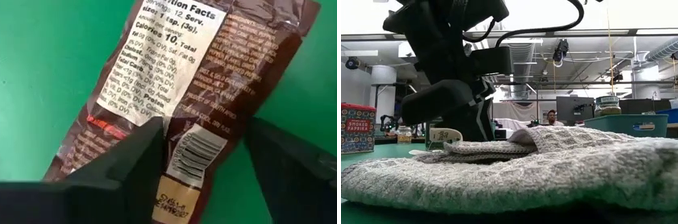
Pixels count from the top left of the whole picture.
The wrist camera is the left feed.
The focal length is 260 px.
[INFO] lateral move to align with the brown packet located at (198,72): left 0.5 cm
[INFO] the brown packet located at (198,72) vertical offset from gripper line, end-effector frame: up 2.6 cm
